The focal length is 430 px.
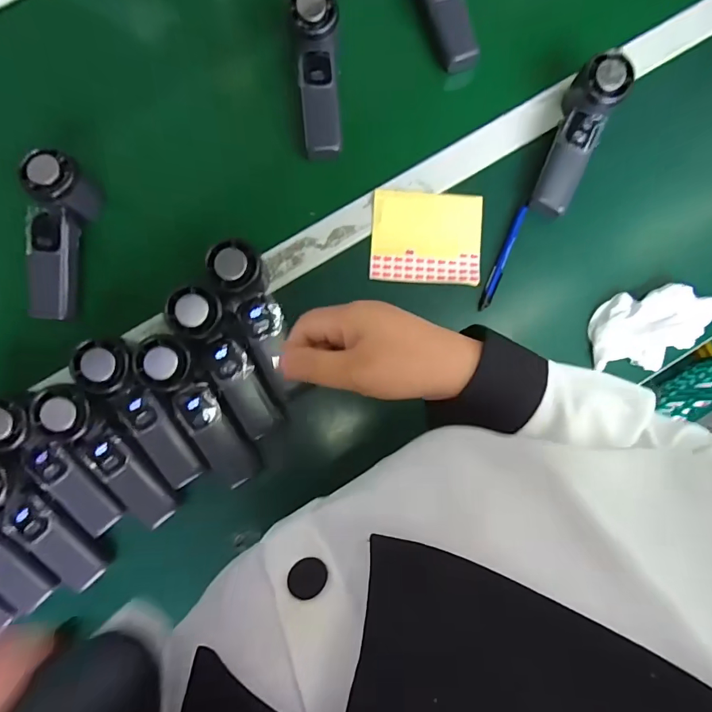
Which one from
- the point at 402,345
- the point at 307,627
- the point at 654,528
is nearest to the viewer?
the point at 654,528

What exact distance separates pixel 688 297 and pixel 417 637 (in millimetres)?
482

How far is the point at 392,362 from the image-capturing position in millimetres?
251

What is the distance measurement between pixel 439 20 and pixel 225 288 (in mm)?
379

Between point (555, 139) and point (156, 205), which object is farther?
point (156, 205)

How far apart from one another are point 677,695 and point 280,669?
0.441ft

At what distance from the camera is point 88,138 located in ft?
1.74

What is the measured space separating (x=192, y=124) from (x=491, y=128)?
0.40 metres

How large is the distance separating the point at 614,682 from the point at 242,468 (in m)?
0.39

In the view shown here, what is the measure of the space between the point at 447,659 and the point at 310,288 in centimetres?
38.8

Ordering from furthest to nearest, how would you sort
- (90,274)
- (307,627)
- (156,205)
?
(156,205)
(90,274)
(307,627)

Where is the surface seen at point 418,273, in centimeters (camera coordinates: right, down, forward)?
(7.1, -9.2, 48.6)

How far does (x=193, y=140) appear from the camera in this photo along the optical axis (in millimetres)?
631

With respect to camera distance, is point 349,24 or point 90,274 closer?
point 90,274

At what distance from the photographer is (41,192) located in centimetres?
45.9

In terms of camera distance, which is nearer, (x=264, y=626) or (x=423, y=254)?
(x=264, y=626)

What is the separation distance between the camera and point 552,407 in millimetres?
251

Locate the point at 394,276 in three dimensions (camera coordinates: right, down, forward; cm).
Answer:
(4.4, -8.7, 48.6)

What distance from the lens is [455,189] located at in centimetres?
49.8

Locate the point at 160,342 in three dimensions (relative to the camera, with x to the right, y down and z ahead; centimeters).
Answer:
(-18.6, -1.2, 42.9)

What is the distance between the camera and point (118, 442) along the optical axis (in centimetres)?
43.9

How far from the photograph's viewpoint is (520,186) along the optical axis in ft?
1.59

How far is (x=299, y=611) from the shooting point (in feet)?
0.62
